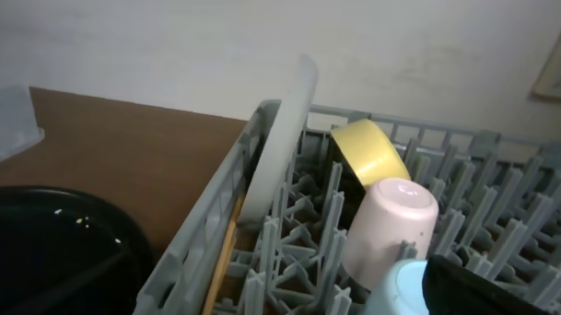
[INFO] depth of point (437, 115) (centimetres): 58.0
[INFO] shallower of the bowl located at (282, 133) and point (268, 89): bowl located at (282, 133)
[INFO] Euclidean distance the wooden chopstick located at (225, 262) to point (437, 115) (centimetres): 50.2
[INFO] the wooden chopstick located at (225, 262) observed depth (centimetres): 27.1
[INFO] point (273, 64) camera range (centimetres): 58.4
[INFO] point (560, 38) distance from viewpoint (centimetres): 48.9
[INFO] estimated depth of point (355, 236) (centimetres): 27.3
